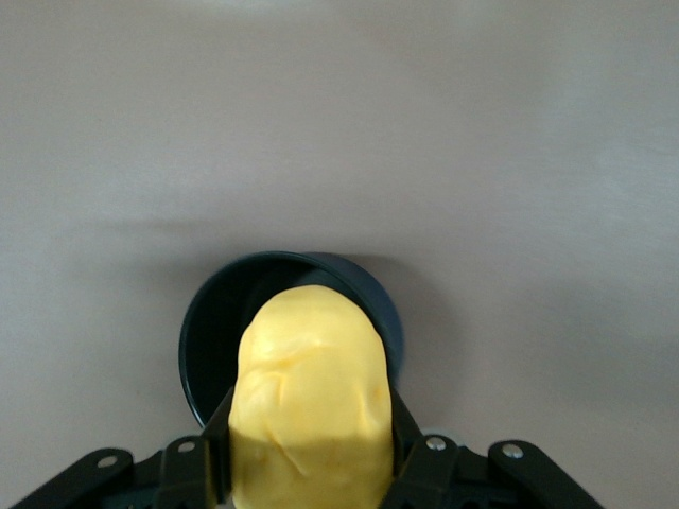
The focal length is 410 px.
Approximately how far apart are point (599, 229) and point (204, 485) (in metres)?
0.319

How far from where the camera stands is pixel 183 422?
1.385 feet

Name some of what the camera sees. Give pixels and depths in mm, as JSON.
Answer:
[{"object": "potato", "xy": [307, 397], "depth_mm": 121}]

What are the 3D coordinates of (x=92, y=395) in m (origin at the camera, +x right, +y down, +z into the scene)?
(-0.278, 0.155, 0.453)

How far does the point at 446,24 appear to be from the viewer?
326mm

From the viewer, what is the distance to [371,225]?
35.4 cm

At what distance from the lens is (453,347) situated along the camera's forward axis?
1.121 feet

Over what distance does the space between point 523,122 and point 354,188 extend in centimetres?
14.3

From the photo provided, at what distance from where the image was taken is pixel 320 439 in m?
0.118

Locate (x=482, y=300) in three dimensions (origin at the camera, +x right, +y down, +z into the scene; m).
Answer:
(0.114, 0.036, 0.333)

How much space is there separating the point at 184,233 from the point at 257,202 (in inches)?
3.40

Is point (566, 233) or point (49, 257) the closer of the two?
point (566, 233)

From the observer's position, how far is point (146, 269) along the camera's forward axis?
422 millimetres

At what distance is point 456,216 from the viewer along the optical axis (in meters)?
0.334

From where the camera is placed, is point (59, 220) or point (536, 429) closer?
point (536, 429)

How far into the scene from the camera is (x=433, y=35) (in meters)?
0.329

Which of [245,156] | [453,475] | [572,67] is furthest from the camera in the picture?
[245,156]

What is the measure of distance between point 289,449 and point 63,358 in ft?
1.516
